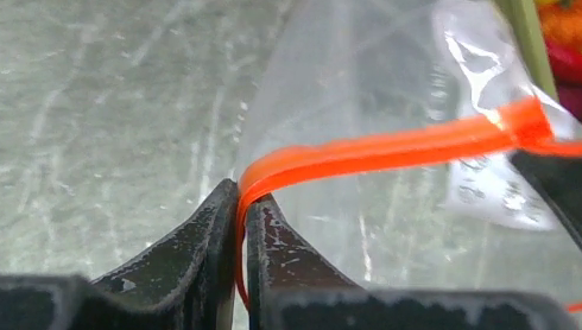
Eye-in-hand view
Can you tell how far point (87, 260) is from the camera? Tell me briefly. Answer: From the lens, point (87, 260) is about 411 mm away.
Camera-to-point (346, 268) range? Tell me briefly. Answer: Looking through the camera, point (346, 268) is about 475 mm away.
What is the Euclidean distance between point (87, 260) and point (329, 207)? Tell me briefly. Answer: Point (87, 260) and point (329, 207) are 212 mm apart.
